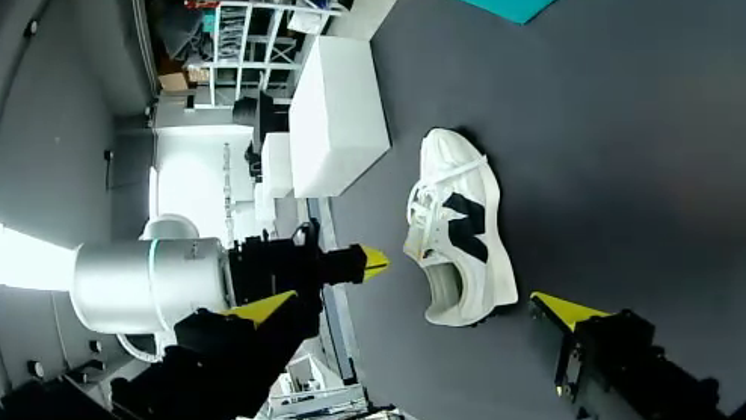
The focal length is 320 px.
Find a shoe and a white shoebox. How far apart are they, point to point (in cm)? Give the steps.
Shoe: at (455, 242), depth ≈ 39.5 cm
White shoebox: at (337, 121), depth ≈ 63.4 cm
Offset in the image plane ≈ 29.2 cm
Depth offset = 63.4 - 39.5 = 23.9 cm
Distance = √(offset in the image plane² + depth offset²) = √(29.2² + 23.9²) = 37.7 cm
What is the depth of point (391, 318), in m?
0.73
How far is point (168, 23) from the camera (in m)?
2.26
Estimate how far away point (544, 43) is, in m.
0.35
